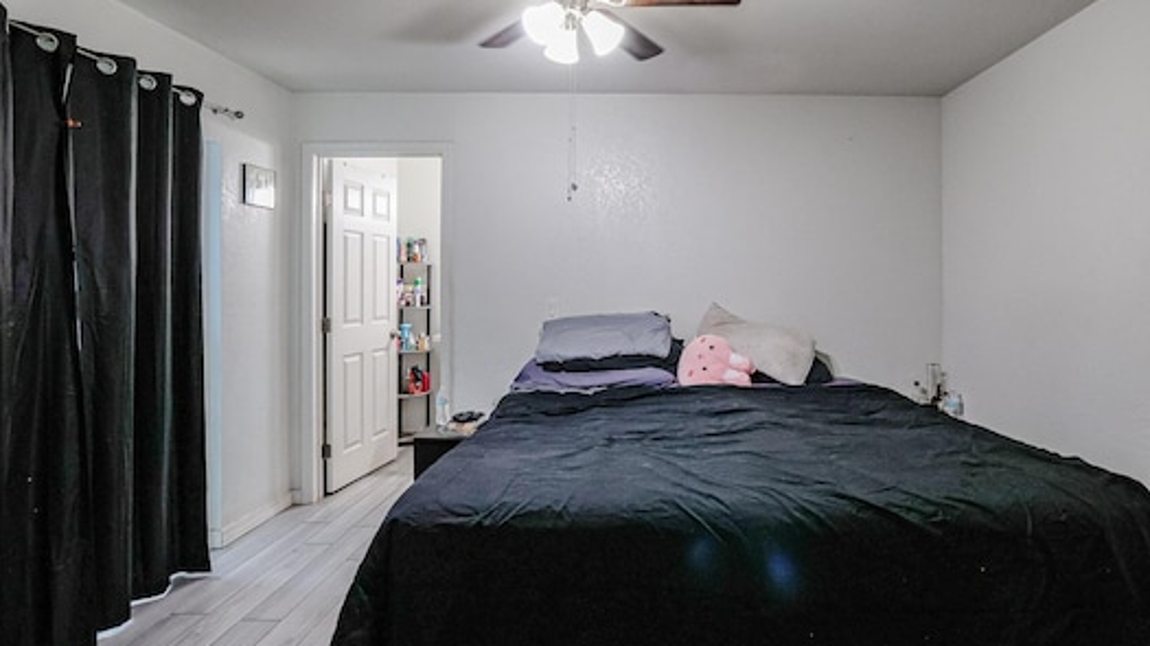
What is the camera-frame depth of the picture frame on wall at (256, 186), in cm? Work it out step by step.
Opposite edges: (258, 165), (258, 208)
True span parallel to the image plane ~ 22.1 cm
Apparent span = 208 - 165 = 43 px
Focal length ~ 690 px
Distance from the camera = focal length * true span / apparent span = 690 * 22.1 / 43 = 354.6 cm
